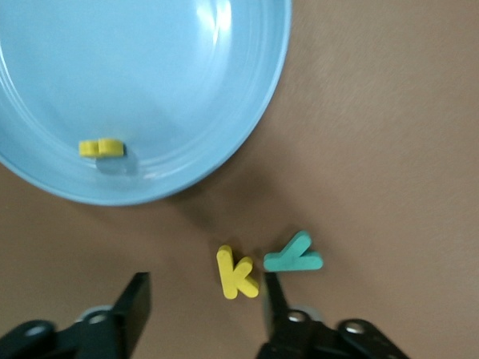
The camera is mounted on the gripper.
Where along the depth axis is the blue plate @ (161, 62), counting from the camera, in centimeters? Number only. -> 17.8
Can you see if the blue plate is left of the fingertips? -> Yes
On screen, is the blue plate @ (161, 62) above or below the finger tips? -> Above
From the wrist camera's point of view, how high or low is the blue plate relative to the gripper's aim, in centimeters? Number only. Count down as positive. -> -12.2
